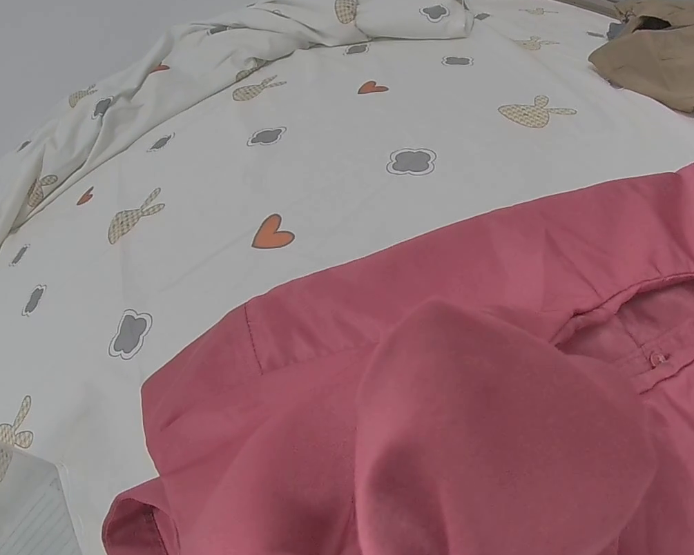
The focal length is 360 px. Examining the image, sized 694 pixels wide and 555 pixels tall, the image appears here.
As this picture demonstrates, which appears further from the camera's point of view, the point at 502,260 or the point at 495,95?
the point at 495,95

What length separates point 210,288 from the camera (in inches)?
11.37

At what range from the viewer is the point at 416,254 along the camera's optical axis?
0.202 metres

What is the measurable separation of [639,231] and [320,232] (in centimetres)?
22.9

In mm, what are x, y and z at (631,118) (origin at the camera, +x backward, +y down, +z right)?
(-325, -205, 305)

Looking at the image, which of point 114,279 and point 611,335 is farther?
point 114,279

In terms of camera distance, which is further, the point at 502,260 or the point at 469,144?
the point at 469,144

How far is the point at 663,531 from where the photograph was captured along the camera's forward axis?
0.298 feet

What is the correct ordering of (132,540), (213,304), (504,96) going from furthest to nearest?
(504,96) > (213,304) > (132,540)

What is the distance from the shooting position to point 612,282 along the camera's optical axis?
16.4 centimetres

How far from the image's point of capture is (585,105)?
35.2 centimetres

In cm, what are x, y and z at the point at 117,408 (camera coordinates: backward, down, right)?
(-24.2, 8.6, -17.7)

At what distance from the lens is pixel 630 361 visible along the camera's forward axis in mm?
158

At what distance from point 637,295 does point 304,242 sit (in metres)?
0.244

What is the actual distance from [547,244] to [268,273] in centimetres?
19.7

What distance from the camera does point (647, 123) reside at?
31.7 cm

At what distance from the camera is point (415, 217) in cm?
28.1

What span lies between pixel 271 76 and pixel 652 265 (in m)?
0.605

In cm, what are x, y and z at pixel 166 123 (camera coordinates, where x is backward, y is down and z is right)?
(-58.0, -26.0, -30.1)

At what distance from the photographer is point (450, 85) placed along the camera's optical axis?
427 mm

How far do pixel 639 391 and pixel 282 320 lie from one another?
196mm

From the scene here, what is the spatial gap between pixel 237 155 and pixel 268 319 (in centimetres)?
29.6

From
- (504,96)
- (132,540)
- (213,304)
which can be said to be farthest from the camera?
(504,96)
